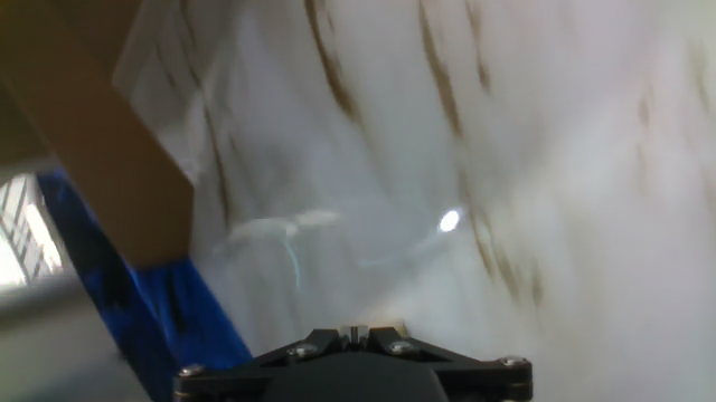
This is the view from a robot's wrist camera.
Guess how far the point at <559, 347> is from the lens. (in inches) about 10.2 in
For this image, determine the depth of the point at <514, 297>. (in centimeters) about 27.0 cm
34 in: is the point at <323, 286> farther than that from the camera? no
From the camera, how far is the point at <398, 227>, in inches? about 12.1 in
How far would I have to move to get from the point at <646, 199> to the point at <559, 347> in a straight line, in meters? about 0.087 m
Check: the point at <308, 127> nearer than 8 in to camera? no
